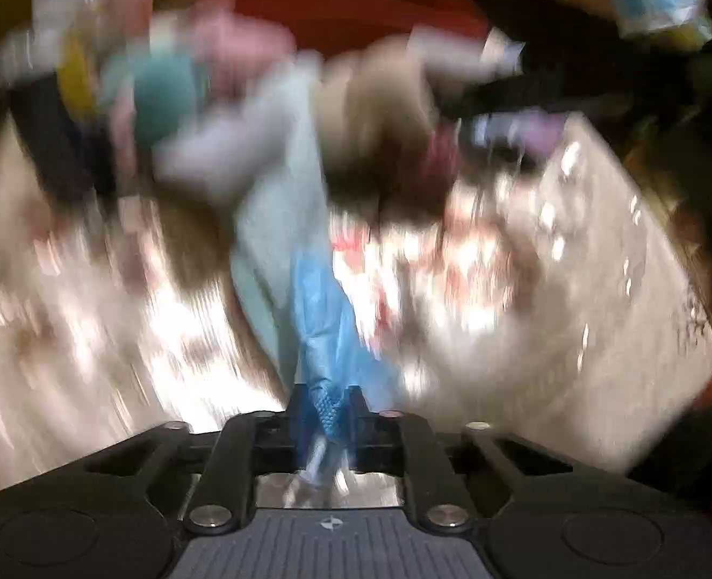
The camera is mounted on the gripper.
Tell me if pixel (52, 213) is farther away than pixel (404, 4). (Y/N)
N

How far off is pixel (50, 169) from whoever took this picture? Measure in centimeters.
18.8 cm.

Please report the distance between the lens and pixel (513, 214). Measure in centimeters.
I'd say 29.0 cm.

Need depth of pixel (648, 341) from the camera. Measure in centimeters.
I'd say 26.1 cm.

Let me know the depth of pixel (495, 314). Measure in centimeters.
Around 24.5 cm.

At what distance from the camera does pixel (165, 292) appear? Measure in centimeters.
Depth: 21.0 cm.

